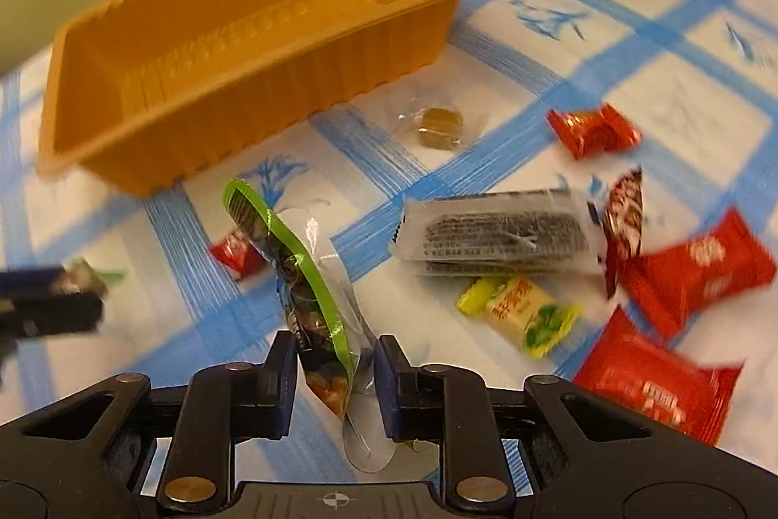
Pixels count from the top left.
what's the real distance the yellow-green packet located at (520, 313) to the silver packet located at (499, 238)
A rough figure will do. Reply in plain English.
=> The real-world distance between the yellow-green packet located at (520, 313) and the silver packet located at (499, 238) is approximately 30 mm.
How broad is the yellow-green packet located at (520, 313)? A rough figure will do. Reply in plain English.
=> The real-world width of the yellow-green packet located at (520, 313) is close to 24 mm.
